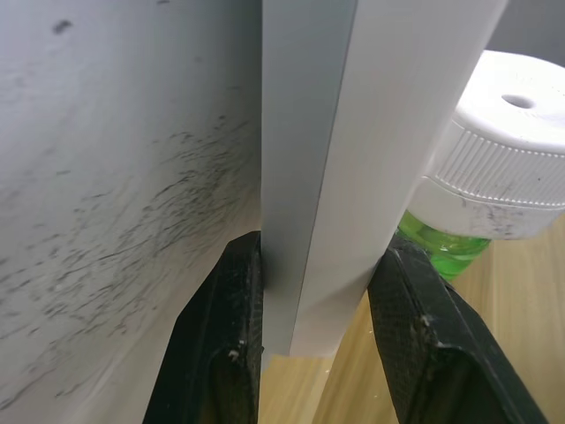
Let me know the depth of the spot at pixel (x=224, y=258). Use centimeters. Close to 7.6 cm.
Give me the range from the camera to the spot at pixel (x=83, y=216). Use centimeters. 6.4 cm from the camera.
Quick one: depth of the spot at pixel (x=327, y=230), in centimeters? Roughly 7.1 cm from the viewpoint.
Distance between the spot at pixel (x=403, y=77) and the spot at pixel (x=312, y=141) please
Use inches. I'd say 0.7 in.
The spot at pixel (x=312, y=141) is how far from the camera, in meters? Estimated at 0.059 m.
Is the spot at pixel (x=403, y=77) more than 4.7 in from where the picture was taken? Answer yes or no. No
